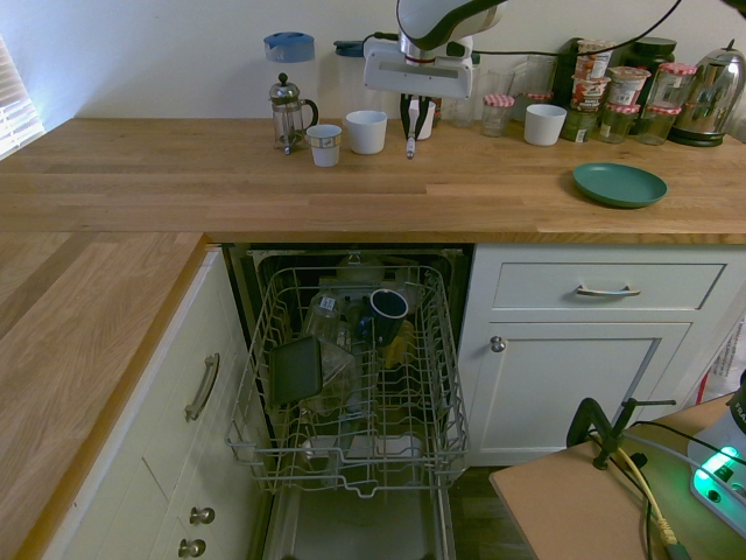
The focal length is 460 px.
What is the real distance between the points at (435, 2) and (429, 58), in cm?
19.2
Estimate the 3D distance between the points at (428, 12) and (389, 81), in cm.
23.1
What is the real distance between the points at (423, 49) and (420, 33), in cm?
3.1
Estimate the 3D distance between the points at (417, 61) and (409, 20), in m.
0.16
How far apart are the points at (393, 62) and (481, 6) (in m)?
0.27
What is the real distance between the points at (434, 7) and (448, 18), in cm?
2.3
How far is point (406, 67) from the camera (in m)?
0.82
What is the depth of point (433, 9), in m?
0.61
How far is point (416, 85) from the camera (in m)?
0.84
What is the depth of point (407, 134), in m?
0.92
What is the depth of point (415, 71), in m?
0.83
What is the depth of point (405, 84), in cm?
84.4
